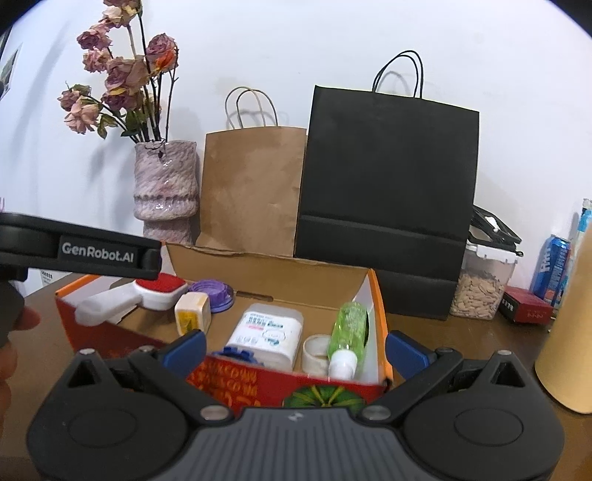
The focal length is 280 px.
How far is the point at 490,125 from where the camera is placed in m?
0.362

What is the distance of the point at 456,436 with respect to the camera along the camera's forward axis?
0.139ft

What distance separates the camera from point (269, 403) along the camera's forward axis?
179 mm

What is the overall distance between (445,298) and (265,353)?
11.42 inches

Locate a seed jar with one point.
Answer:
(481, 281)

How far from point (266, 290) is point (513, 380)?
0.357 metres

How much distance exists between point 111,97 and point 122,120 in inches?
4.80

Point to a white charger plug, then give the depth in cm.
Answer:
[192, 313], 28.0 cm

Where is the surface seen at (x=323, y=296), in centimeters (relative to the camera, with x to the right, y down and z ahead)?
(3.7, 4.1, 38.7)

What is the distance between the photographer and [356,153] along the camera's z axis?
350 millimetres

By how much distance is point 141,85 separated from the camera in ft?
1.067

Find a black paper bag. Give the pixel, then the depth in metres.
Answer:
(385,185), 0.353 metres

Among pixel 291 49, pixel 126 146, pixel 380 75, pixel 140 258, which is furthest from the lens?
pixel 126 146

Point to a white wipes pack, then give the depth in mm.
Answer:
(268, 331), 250 mm

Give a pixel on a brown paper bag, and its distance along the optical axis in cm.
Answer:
[252,189], 43.6 cm

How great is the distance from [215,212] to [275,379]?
37.9 cm

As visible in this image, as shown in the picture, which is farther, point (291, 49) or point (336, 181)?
point (291, 49)

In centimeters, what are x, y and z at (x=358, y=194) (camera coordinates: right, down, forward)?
(8.5, -10.1, 36.5)

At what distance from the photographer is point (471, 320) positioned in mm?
380

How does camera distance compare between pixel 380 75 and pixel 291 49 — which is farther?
pixel 291 49

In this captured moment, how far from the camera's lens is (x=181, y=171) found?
0.439 m

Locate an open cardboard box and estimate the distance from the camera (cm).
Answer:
[266,266], 38.9 cm

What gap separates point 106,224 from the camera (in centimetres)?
63.4
